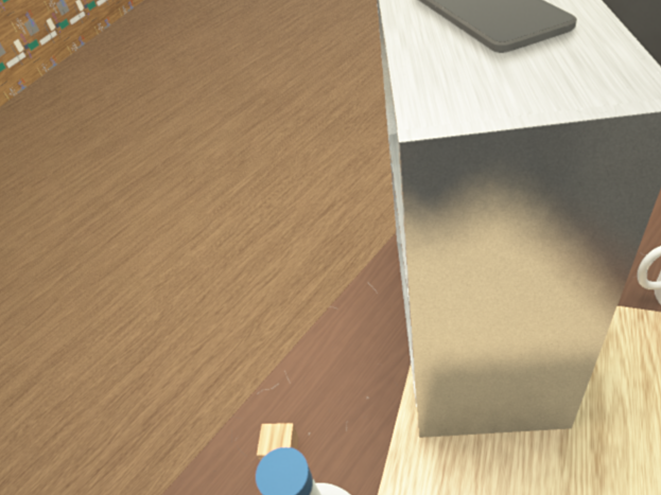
foreground pick, point (263, 332) vs point (229, 429): point (229, 429)
further back: point (649, 52) or point (526, 138): point (649, 52)
point (271, 112) z distance from camera: 236 cm
Distance (point (263, 332), point (526, 138)): 127 cm
3D distance between point (470, 405) and point (271, 112): 199 cm
camera-to-point (470, 405) distance: 56 cm
